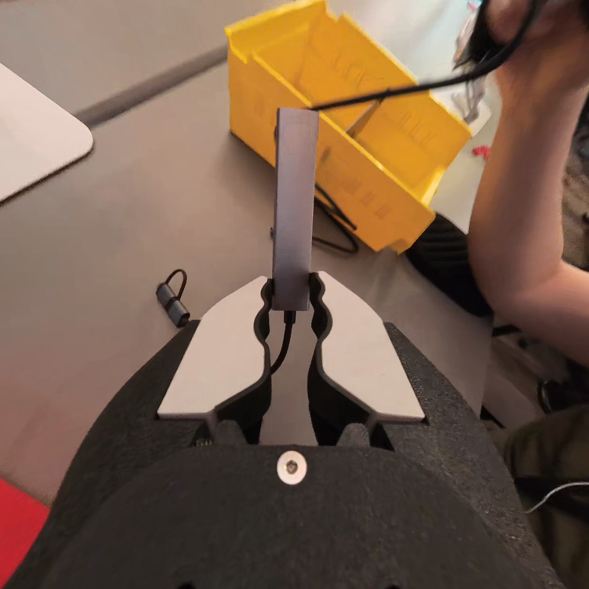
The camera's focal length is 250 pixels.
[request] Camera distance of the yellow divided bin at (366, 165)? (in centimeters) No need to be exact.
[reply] It's roughly 26 centimeters from the lens.
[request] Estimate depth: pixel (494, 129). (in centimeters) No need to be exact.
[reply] I'd say 73 centimeters.
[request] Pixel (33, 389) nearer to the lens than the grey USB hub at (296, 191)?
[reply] No.
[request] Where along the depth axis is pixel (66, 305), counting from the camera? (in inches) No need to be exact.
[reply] The depth is 8 inches.
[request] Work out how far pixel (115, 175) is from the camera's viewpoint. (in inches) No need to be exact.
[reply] About 10 inches from the camera.
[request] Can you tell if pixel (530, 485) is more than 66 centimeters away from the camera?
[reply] No.
